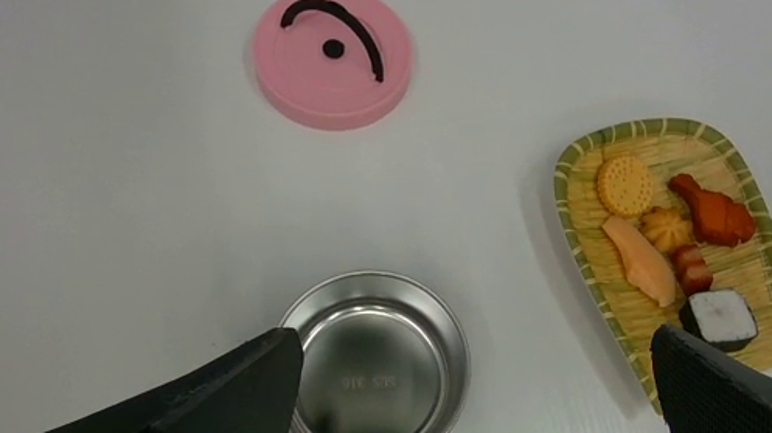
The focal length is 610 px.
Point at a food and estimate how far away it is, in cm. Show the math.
Position in the image: (724, 222)
Endpoints: (696, 236), (719, 193)
Size in the image = √((719 - 696)² + (236 - 193)²) = 49 px
True size ≈ 3.7 cm
Depth = focal length · true size / size in the image = 610 · 3.7 / 49 = 46.1 cm
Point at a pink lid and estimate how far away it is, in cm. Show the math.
Position in the image: (330, 48)
Endpoints: (253, 58), (410, 58)
Size in the image = 410 - 253 = 157 px
True size ≈ 11.9 cm
Depth = focal length · true size / size in the image = 610 · 11.9 / 157 = 46.2 cm
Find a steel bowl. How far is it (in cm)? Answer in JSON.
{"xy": [386, 374], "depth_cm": 40.0}
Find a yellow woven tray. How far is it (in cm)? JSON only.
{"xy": [674, 146], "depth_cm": 48.4}
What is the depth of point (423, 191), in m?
0.46
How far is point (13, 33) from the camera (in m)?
0.45
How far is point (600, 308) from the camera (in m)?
0.42
